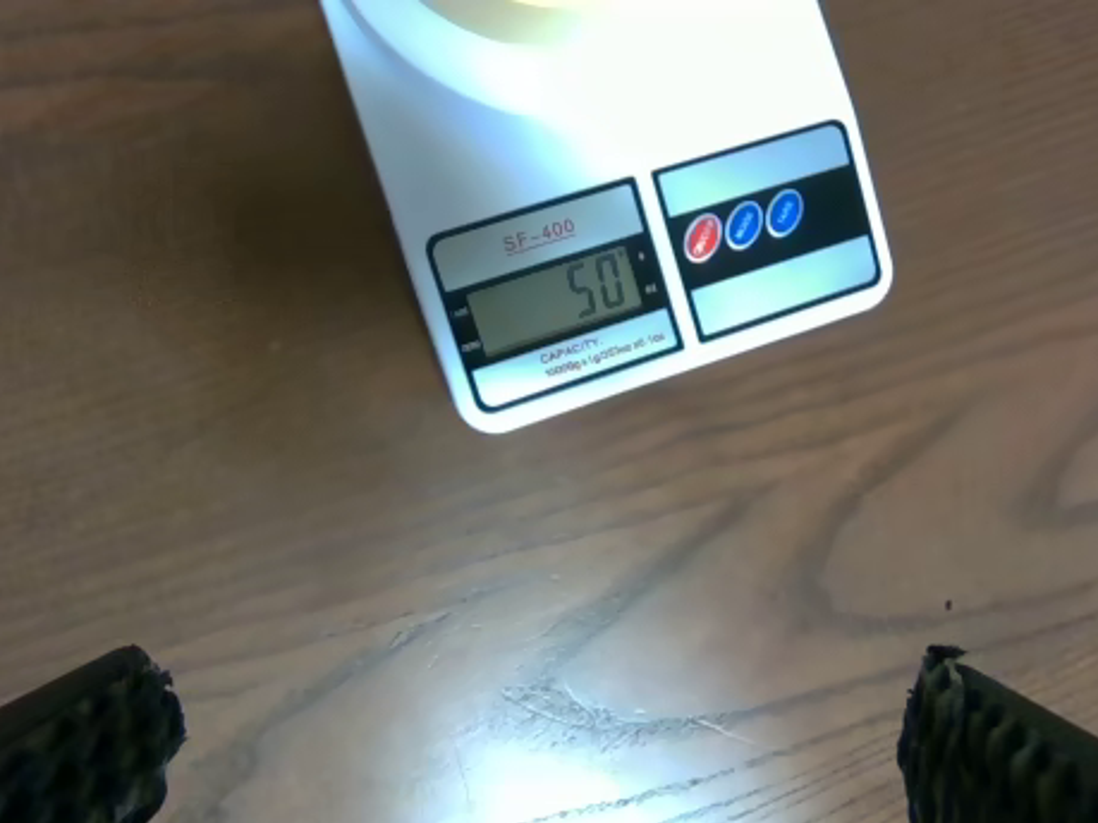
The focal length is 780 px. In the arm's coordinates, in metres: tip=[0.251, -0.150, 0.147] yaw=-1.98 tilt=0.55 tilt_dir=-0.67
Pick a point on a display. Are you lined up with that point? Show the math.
Display: pixel (577, 295)
Where the gripper would land: (468, 571)
Gap right in the picture ≈ 0.031 m
Gap up in the picture ≈ 0.087 m
Picture right, in the arm's axes = (cos(yaw), sin(yaw)) = (cos(-1.98), sin(-1.98)) = (-0.398, -0.917)
Picture up, in the arm's axes = (-sin(yaw), cos(yaw)) = (0.917, -0.398)
Move = gap right × picture right + gap up × picture up = 0.031 × (-0.398, -0.917) + 0.087 × (0.917, -0.398) = (0.067, -0.063) m
New position = tip + move = (0.251, -0.150) + (0.067, -0.063) = (0.318, -0.213) m
Distance to move = √(0.067² + (-0.063)²) = 0.092 m
Lined up (within 0.02 m)? 0.092 ≥ 0.02, so no
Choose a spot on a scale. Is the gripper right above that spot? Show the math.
Scale: pixel (615, 142)
Where the gripper would land: (468, 571)
Gap right in the picture ≈ 0.041 m
Gap up in the picture ≈ 0.132 m
Picture right, in the arm's axes = (cos(yaw), sin(yaw)) = (cos(-1.98), sin(-1.98)) = (-0.398, -0.917)
Picture up, in the arm's axes = (-sin(yaw), cos(yaw)) = (0.917, -0.398)
Move = gap right × picture right + gap up × picture up = 0.041 × (-0.398, -0.917) + 0.132 × (0.917, -0.398) = (0.105, -0.090) m
New position = tip + move = (0.251, -0.150) + (0.105, -0.090) = (0.356, -0.240) m
Distance to move = √(0.105² + (-0.090)²) = 0.138 m
Lined up (within 0.02 m)? 0.138 ≥ 0.02, so no
